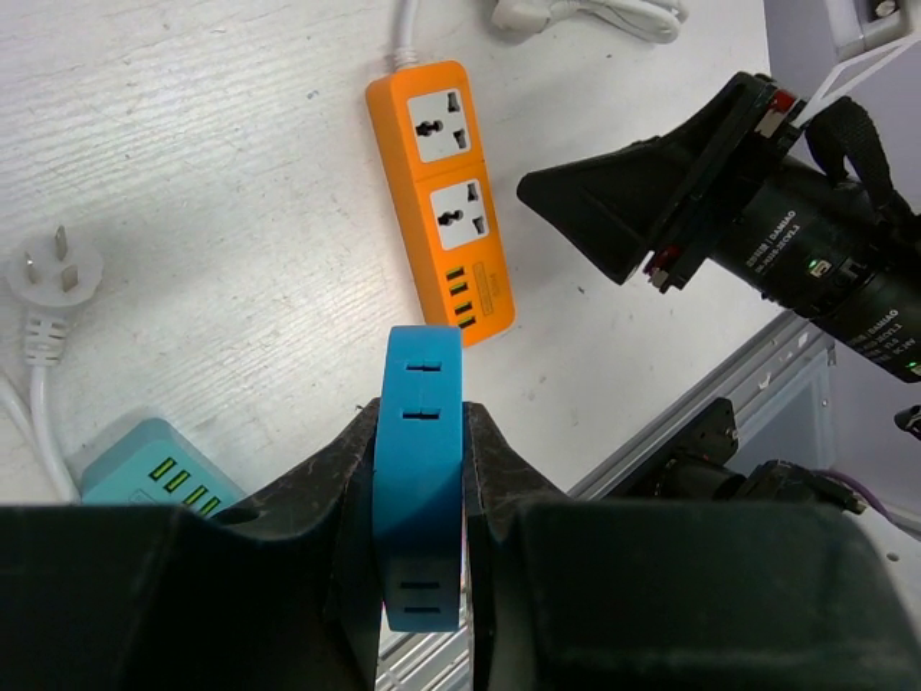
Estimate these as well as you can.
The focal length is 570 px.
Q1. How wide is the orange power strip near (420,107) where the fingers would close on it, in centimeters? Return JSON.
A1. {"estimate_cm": 5.7}

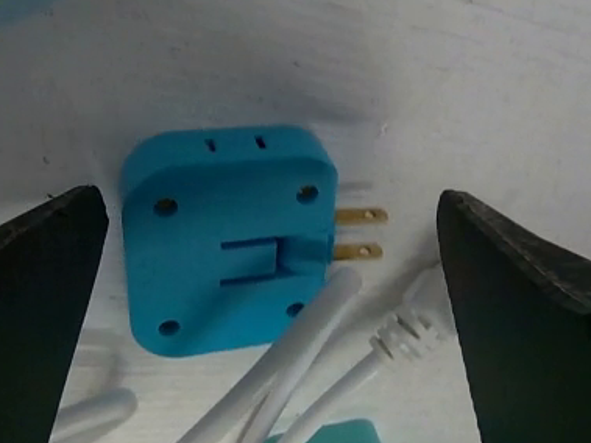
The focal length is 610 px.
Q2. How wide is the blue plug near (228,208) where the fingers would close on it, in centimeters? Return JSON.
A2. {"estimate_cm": 5.4}

